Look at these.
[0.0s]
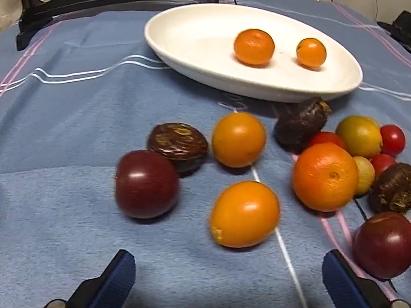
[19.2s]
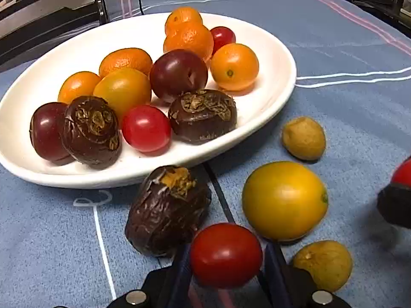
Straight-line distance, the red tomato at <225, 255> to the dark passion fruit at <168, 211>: 28 millimetres.
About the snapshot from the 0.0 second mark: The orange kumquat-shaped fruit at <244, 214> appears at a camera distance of 128 millimetres.
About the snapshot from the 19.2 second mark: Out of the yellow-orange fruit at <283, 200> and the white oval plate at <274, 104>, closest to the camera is the yellow-orange fruit.
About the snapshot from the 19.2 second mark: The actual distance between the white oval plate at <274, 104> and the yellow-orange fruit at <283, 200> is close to 63 millimetres.
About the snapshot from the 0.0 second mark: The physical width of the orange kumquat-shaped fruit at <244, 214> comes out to 36 millimetres.
